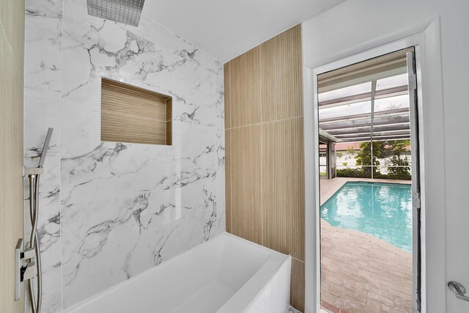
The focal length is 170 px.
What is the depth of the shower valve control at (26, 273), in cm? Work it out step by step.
Edges: (20, 238), (20, 298)
Real size ~ 30.1 cm
Size in pixels = 298 - 238 = 60 px
Distance from the camera = focal length * real size / size in pixels = 170 * 30.1 / 60 = 85.3 cm
